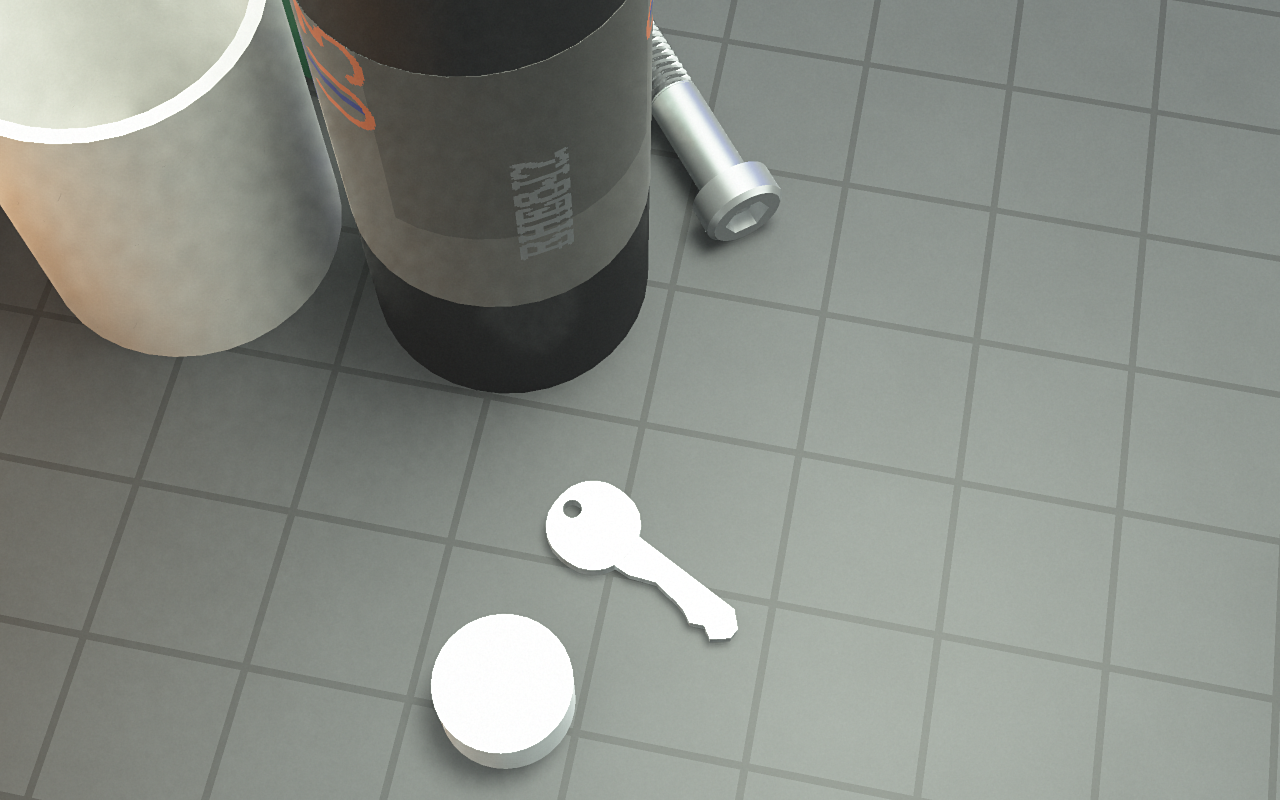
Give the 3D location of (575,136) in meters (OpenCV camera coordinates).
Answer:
(-0.011, -0.044, 0.280)

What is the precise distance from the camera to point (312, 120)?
34.5 cm

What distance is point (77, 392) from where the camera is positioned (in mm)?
360

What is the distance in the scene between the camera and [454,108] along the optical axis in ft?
0.864

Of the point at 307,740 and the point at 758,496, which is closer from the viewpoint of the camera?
the point at 307,740

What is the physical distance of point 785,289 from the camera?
371 millimetres

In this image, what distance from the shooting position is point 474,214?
29.3cm

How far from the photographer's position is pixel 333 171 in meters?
0.383

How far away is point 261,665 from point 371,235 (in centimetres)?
8.9

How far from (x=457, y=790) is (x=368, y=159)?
0.402 ft

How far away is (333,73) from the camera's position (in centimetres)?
27.0

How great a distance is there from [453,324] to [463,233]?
38mm

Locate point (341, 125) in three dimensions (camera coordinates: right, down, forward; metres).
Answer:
(-0.051, -0.047, 0.286)

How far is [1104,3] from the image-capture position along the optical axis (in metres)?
0.403

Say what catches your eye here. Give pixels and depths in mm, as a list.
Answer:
- bolt (709, 153): 368 mm

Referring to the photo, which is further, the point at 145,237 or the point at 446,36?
the point at 145,237

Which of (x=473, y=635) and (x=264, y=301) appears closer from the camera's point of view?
(x=473, y=635)

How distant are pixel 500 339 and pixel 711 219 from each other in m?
0.057
